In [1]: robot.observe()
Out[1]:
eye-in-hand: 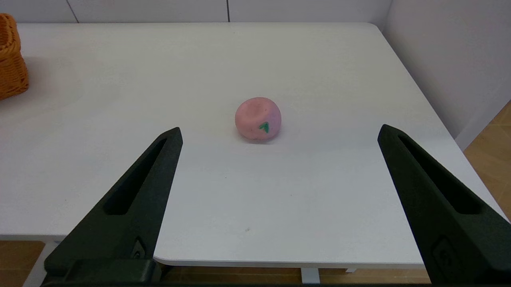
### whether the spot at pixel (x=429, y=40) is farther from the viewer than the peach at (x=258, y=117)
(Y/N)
Y

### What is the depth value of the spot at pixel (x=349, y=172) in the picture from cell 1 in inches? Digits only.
14.0

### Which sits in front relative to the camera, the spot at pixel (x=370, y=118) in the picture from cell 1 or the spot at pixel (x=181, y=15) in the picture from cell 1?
spot at pixel (x=370, y=118) in the picture from cell 1

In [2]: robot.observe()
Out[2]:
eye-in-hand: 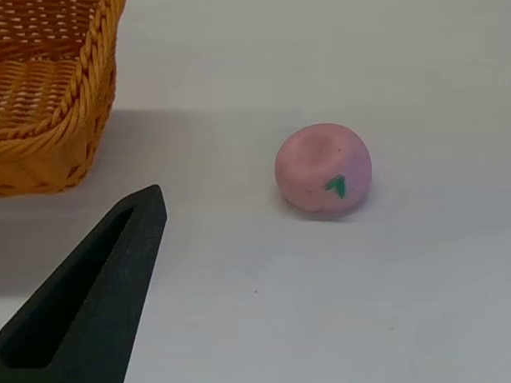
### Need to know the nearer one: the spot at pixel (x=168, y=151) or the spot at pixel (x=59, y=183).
spot at pixel (x=59, y=183)

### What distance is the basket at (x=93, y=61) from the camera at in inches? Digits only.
14.0

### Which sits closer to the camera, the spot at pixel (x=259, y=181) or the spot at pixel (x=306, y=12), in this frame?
spot at pixel (x=259, y=181)

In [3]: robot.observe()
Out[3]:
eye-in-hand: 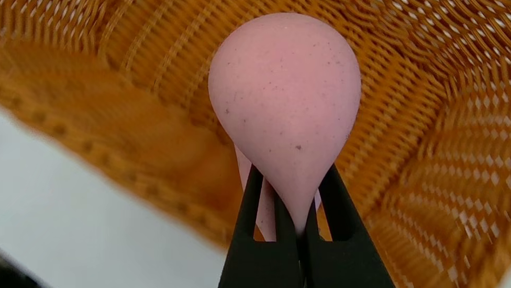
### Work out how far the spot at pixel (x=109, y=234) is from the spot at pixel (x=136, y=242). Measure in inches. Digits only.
0.8

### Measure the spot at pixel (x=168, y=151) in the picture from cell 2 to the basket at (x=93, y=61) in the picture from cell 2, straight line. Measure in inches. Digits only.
4.3

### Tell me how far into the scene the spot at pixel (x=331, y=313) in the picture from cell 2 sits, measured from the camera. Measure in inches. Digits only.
13.0

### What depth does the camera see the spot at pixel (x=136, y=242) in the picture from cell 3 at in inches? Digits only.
10.1

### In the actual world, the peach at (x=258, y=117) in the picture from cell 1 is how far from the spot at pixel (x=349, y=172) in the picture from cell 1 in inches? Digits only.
5.8

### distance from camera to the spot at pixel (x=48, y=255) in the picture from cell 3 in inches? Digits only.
9.4

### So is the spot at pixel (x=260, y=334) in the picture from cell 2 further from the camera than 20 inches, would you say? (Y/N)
N

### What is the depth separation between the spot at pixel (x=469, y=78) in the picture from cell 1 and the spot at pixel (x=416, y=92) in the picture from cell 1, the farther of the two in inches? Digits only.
3.0

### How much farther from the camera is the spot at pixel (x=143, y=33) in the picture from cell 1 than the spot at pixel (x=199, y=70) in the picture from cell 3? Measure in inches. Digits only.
14.2

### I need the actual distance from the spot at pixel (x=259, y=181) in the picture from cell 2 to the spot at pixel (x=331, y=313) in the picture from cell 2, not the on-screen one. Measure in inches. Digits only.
5.0

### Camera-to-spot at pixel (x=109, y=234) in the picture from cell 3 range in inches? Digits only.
9.9

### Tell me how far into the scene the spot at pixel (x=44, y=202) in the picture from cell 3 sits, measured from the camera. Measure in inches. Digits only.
9.5

